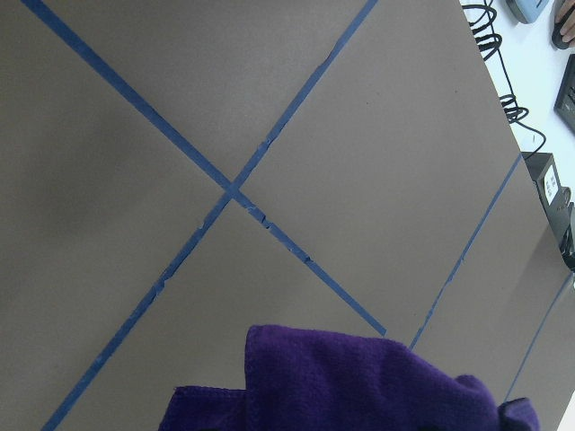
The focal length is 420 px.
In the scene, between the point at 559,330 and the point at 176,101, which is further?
the point at 559,330

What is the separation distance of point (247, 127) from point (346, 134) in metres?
0.130

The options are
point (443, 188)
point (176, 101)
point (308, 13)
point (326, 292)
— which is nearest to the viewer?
point (176, 101)

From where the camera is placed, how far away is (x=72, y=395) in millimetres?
342

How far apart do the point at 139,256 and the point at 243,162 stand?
0.418ft

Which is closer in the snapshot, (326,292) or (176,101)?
(176,101)

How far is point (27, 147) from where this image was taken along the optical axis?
0.968 feet

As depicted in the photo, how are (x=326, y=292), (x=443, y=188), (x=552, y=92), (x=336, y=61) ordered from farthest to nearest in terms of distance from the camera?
1. (x=552, y=92)
2. (x=443, y=188)
3. (x=326, y=292)
4. (x=336, y=61)

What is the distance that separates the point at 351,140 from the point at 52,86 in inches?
11.91

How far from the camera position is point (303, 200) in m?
0.453

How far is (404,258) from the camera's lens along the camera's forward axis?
57.7cm

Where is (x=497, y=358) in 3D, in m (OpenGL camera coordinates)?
(0.405, -0.273, -0.807)

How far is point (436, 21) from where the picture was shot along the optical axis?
1.748 ft

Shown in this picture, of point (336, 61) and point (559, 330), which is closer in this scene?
point (336, 61)

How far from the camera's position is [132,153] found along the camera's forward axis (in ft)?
1.110

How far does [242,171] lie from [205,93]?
7.8cm

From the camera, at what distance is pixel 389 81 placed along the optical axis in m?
0.501

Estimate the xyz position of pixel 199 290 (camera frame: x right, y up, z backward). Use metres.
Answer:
(-0.084, -0.069, -0.396)

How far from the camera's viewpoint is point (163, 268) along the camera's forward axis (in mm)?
371

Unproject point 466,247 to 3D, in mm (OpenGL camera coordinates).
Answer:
(287, -47, -670)

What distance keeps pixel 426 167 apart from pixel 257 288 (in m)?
0.296

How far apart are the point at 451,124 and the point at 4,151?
529mm

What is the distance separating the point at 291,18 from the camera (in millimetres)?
406
